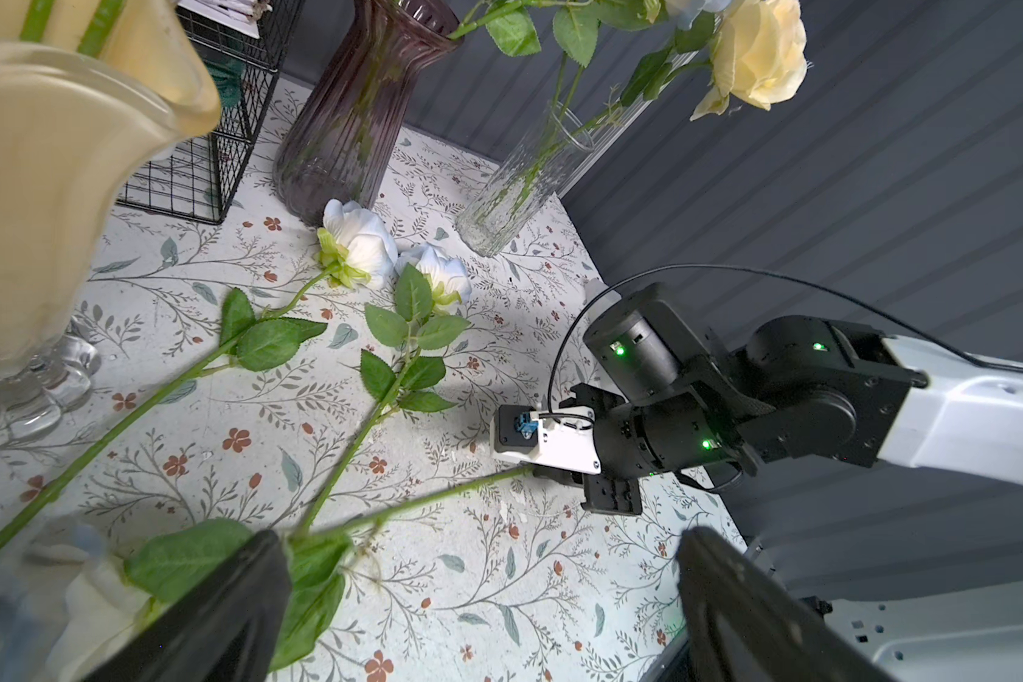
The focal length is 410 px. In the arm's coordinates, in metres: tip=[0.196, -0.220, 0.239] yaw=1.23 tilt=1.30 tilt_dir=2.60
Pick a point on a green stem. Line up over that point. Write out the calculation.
Green stem: at (43, 21)
Where the gripper would land: (247, 658)
Error right in the picture ≈ -0.162 m
Error up in the picture ≈ 0.136 m
Picture right, in the arm's axes = (cos(yaw), sin(yaw)) = (cos(1.23), sin(1.23)) = (0.334, 0.942)
Picture up, in the arm's axes = (-sin(yaw), cos(yaw)) = (-0.942, 0.334)
Move = error right × picture right + error up × picture up = -0.162 × (0.334, 0.942) + 0.136 × (-0.942, 0.334) = (-0.182, -0.107) m
Goal = tip + move = (0.196, -0.220) + (-0.182, -0.107) = (0.014, -0.327) m
Distance to move = √((-0.182)² + (-0.107)²) = 0.211 m
Lined up before the move (within 0.02 m)? 0.211 ≥ 0.02, so no
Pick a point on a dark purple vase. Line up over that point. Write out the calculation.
Dark purple vase: at (335, 151)
Where the gripper would land: (247, 658)
Error right in the picture ≈ -0.069 m (measured parallel to the ground, though from here the point appears right of the landing spot)
Error up in the picture ≈ 0.332 m
Picture right, in the arm's axes = (cos(yaw), sin(yaw)) = (cos(1.23), sin(1.23)) = (0.334, 0.942)
Picture up, in the arm's axes = (-sin(yaw), cos(yaw)) = (-0.942, 0.334)
Move = error right × picture right + error up × picture up = -0.069 × (0.334, 0.942) + 0.332 × (-0.942, 0.334) = (-0.336, 0.046) m
Goal = tip + move = (0.196, -0.220) + (-0.336, 0.046) = (-0.140, -0.174) m
Distance to move = √((-0.336)² + 0.046²) = 0.339 m
Lined up before the move (within 0.02 m)? 0.339 ≥ 0.02, so no
